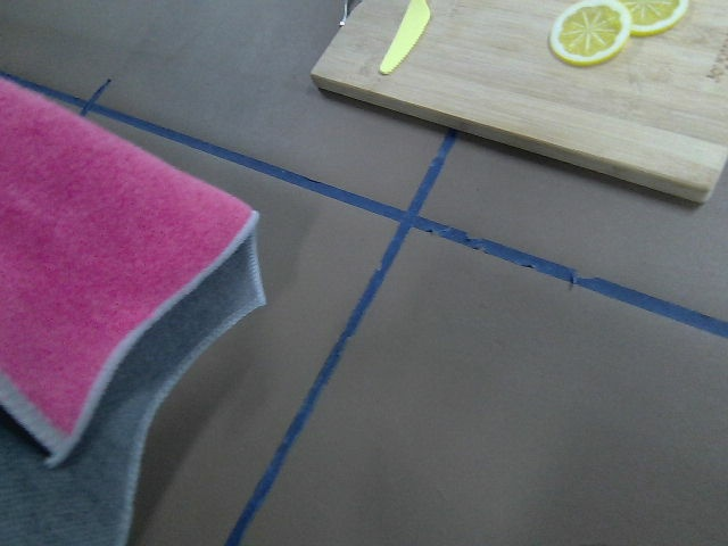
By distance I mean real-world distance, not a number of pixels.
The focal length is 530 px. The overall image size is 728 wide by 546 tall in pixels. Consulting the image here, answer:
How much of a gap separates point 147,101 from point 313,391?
0.371 meters

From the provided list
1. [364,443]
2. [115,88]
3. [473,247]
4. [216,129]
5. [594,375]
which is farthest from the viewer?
[115,88]

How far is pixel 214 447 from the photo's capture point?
37.9 centimetres

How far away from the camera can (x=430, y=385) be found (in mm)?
353

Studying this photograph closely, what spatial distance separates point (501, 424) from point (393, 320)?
0.102 m

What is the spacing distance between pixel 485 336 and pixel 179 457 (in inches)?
9.35

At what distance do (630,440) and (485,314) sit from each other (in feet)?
0.374

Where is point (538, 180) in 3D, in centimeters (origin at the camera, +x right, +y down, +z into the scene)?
(12.8, -6.7, 38.8)

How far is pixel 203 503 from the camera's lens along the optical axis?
0.366m

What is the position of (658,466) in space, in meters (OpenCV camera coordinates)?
(0.166, 0.111, 0.297)

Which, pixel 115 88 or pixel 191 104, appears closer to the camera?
pixel 191 104

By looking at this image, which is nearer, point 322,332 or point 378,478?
point 378,478

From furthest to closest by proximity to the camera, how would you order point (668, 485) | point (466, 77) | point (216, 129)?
point (216, 129), point (466, 77), point (668, 485)

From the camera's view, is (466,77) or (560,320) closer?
(560,320)

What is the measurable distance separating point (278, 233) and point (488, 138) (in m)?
0.186

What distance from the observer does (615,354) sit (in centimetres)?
32.7

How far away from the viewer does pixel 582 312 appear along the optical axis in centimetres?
34.2

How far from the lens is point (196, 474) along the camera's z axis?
14.77 inches

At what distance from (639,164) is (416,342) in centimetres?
19.3

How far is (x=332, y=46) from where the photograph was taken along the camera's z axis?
484 mm

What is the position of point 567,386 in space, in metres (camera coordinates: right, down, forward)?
(0.126, 0.072, 0.328)

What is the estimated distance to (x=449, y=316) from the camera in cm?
36.7

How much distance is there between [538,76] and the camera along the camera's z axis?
40.5 centimetres
